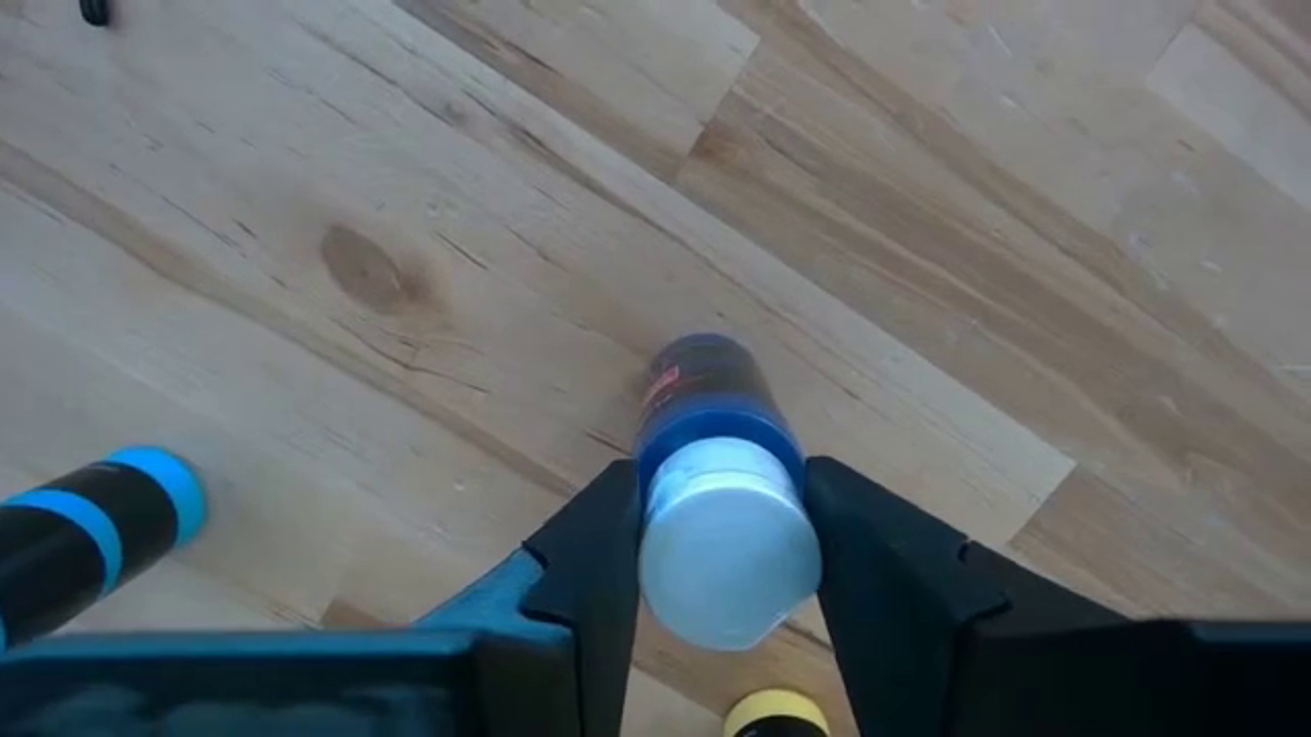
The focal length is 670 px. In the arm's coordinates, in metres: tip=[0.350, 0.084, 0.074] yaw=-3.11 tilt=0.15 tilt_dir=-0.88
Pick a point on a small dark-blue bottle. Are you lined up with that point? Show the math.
Small dark-blue bottle: at (703, 389)
Going straight down, the gripper lands at: (733, 481)
Gap right in the picture ≈ -0.006 m
Gap up in the picture ≈ 0.008 m
Picture right, in the arm's axes = (cos(yaw), sin(yaw)) = (cos(-3.11), sin(-3.11)) = (-1.000, -0.032)
Picture up, in the arm's axes = (-sin(yaw), cos(yaw)) = (0.032, -1.000)
Move = gap right × picture right + gap up × picture up = -0.006 × (-1.000, -0.032) + 0.008 × (0.032, -1.000) = (0.006, -0.008) m
New position = tip + move = (0.350, 0.084) + (0.006, -0.008) = (0.356, 0.076) m
Distance to move = √(0.006² + (-0.008)²) = 0.010 m
Lined up (within 0.02 m)? 0.010 < 0.02, so yes
